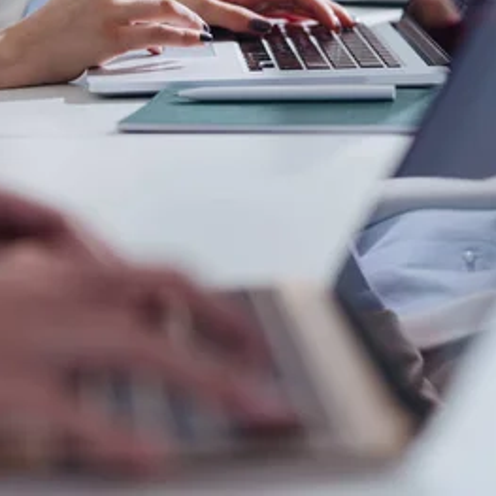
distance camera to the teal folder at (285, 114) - 1.473 metres.
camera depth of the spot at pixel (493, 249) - 1.162 metres.
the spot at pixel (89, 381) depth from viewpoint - 0.900 metres.
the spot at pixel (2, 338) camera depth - 0.903 metres.
